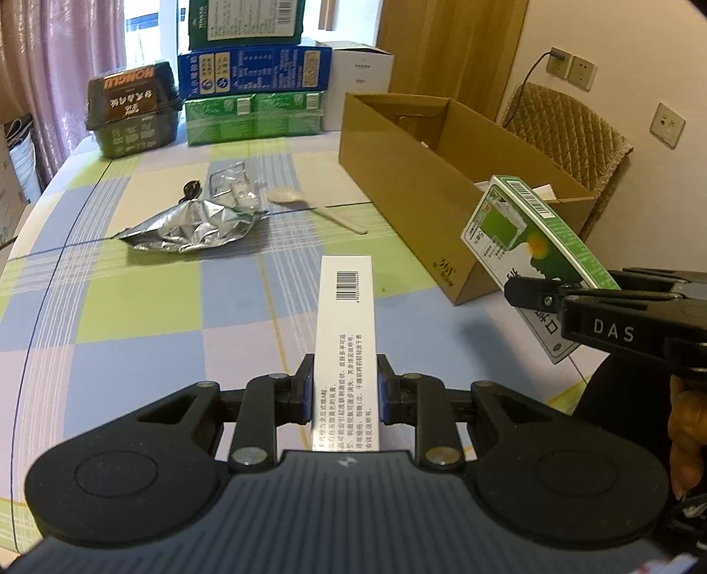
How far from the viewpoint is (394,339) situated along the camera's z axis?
0.307m

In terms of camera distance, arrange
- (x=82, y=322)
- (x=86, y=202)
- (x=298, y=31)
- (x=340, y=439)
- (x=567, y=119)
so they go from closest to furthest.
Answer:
(x=340, y=439), (x=82, y=322), (x=86, y=202), (x=298, y=31), (x=567, y=119)

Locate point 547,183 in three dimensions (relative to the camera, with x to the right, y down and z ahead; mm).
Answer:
(284, -139, 390)

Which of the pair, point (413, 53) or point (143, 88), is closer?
point (143, 88)

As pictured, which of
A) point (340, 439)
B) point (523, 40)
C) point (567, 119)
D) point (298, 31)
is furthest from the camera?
point (523, 40)

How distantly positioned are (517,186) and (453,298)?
0.173 m

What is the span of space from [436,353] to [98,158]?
704 millimetres

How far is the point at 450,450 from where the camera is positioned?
6.1cm

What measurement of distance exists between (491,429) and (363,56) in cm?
66.1

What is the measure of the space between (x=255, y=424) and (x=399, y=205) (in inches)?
14.14

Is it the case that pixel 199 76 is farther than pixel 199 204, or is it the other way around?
pixel 199 76

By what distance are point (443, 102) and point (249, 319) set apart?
0.495m

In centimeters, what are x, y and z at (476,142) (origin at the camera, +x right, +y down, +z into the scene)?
(22.1, -23.9, 50.0)

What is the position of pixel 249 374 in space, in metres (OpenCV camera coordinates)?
(-0.082, 0.079, 0.263)

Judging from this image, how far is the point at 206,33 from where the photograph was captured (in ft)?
1.310

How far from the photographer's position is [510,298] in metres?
0.189

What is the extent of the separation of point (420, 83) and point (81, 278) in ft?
2.975

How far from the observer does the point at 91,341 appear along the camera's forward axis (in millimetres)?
252

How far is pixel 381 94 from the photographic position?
0.466 metres

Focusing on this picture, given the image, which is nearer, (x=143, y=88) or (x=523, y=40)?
(x=143, y=88)

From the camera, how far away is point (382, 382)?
0.114 m

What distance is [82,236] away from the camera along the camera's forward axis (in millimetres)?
351

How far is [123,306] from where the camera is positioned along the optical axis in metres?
0.290
